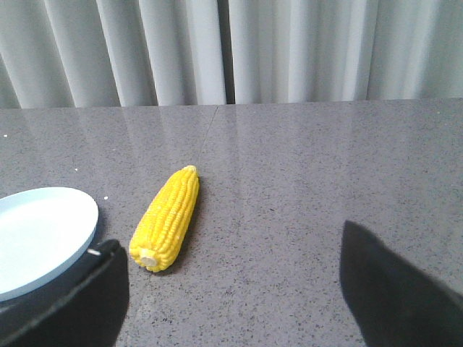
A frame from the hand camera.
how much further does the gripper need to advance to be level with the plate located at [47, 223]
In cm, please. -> 30.0 cm.
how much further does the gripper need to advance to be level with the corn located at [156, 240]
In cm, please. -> 21.1 cm.
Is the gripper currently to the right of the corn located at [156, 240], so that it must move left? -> yes
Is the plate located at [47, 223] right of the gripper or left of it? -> Should be left.
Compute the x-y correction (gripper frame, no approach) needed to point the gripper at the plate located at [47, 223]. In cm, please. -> You'd move 23.5 cm left and 15.8 cm down.
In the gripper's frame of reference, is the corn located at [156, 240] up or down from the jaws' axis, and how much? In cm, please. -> The gripper should go 12.6 cm down.
